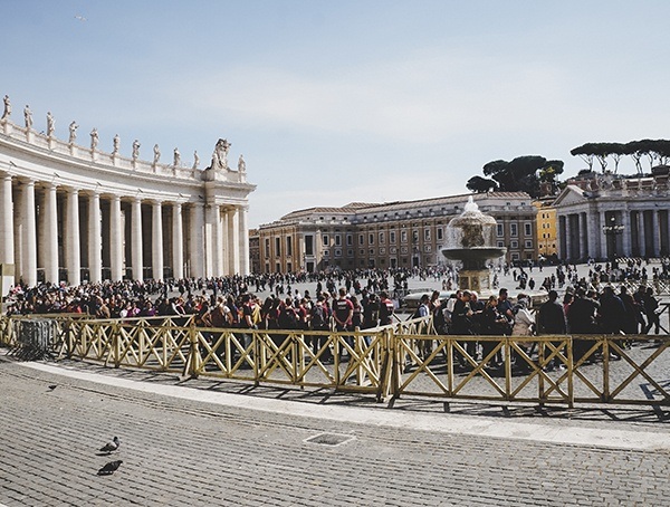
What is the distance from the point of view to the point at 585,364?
546 inches

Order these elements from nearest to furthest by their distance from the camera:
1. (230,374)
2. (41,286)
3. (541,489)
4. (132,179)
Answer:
(541,489) < (230,374) < (41,286) < (132,179)

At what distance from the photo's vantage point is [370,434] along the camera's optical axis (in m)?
9.02

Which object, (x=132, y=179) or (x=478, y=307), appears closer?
(x=478, y=307)

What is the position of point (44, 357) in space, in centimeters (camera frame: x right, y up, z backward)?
(-756, -271, -1773)

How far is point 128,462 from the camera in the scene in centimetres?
793

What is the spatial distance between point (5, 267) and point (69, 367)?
28.2 ft

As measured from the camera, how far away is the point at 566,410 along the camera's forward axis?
32.9ft

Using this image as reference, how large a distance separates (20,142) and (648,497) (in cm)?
4295

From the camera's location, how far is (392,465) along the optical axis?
24.9 feet

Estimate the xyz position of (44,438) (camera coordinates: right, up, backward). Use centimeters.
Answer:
(-390, -248, -914)

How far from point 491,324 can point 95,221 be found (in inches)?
1781

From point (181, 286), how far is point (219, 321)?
31.5 metres

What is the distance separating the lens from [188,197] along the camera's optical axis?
66.6 m

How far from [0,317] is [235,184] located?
4989 cm

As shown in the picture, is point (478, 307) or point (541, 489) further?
point (478, 307)

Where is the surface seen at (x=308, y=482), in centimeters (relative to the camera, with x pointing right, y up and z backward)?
(-27, -236, -703)

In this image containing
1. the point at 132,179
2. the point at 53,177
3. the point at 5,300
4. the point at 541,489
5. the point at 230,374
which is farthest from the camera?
the point at 132,179

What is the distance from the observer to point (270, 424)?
9.75 metres

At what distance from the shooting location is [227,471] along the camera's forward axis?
24.6 ft

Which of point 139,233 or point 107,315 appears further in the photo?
point 139,233

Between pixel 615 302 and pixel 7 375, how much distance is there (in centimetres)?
1322

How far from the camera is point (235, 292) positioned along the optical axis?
4838cm
